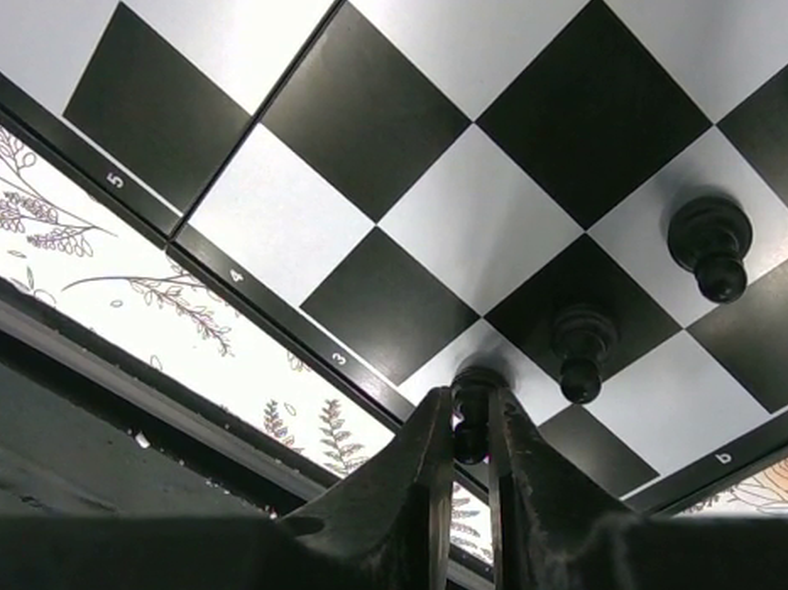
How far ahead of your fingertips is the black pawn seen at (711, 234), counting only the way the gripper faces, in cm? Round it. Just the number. 1
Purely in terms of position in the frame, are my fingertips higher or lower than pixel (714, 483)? Higher.
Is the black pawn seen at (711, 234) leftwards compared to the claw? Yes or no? No.
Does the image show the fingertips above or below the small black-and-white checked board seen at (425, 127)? Below.
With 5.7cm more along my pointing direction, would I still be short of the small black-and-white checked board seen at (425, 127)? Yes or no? No.
